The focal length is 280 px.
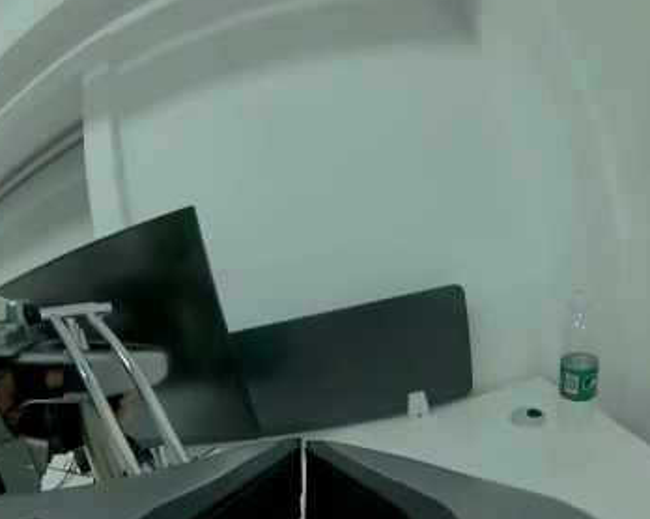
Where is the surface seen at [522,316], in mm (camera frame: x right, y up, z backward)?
(443, -116, -560)

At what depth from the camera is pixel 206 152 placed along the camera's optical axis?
572mm

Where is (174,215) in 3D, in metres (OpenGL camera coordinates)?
(-0.201, 0.063, -0.352)

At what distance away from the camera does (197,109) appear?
574mm

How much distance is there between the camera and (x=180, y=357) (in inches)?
14.22

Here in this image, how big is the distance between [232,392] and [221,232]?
13.08 inches

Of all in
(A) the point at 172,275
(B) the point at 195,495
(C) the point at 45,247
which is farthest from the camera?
(C) the point at 45,247

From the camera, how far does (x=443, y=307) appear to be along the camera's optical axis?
1.654 feet

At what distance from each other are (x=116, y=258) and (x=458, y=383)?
2.105 ft

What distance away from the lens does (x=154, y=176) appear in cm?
57.2

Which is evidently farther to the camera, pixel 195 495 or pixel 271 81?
pixel 271 81

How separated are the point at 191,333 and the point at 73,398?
0.783 feet

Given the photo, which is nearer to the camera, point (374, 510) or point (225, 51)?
point (374, 510)

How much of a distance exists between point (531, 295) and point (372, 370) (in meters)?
0.40

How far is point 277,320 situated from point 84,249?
1.224 ft

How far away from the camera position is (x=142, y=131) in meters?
0.57

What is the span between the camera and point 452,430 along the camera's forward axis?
1.419 feet

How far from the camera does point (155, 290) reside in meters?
0.35

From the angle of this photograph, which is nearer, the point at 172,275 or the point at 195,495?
the point at 195,495

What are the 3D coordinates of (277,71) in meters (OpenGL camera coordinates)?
(-0.099, 0.420, -0.575)

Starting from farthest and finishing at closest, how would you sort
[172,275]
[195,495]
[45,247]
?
[45,247] > [172,275] > [195,495]

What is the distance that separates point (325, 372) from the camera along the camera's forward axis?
0.51 metres
